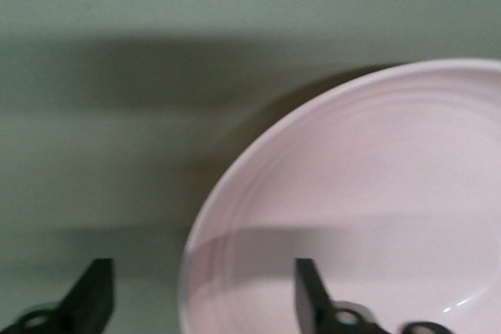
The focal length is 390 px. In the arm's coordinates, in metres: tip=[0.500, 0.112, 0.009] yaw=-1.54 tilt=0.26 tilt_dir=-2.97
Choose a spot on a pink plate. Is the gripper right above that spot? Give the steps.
Pink plate: at (404, 179)
Going straight down, the gripper lands at: (203, 273)
Gap right in the image ≈ 0.088 m
Gap up in the image ≈ 0.032 m
Image right, in the arm's axes = (cos(yaw), sin(yaw)) = (cos(-1.54), sin(-1.54)) = (0.031, -1.000)
Image up, in the arm's axes = (-sin(yaw), cos(yaw)) = (1.000, 0.031)
Move = gap right × image right + gap up × image up = 0.088 × (0.031, -1.000) + 0.032 × (1.000, 0.031) = (0.035, -0.087) m
Target = tip + move = (0.500, 0.112) + (0.035, -0.087) = (0.535, 0.025) m
Length of the move = √(0.035² + (-0.087)²) = 0.094 m
Lined up (within 0.02 m)? 0.094 ≥ 0.02, so no
